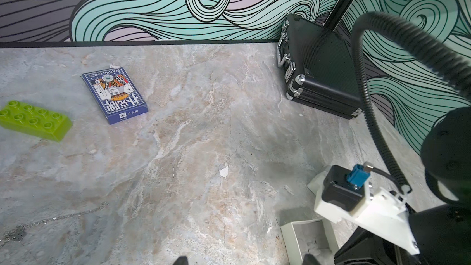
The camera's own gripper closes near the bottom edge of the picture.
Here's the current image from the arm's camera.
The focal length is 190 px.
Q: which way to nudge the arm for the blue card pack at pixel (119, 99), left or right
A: Left
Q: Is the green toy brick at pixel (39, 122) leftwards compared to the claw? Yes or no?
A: Yes
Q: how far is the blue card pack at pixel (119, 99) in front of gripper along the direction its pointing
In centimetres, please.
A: Approx. 24.0 centimetres
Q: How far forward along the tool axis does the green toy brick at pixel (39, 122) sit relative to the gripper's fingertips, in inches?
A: Approx. 6.9 inches
